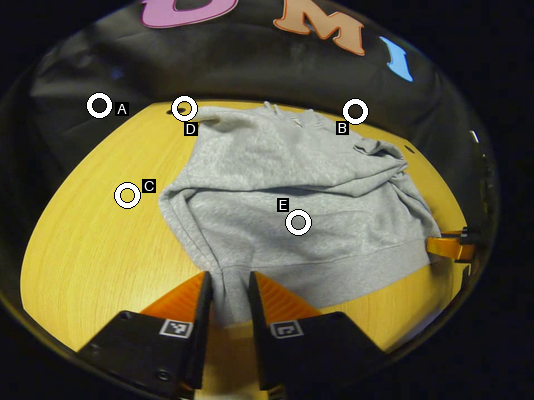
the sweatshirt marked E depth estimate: 175 mm
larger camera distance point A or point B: Point B
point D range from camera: 390 mm
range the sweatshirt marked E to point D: 456 mm
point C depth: 171 mm
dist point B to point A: 871 mm
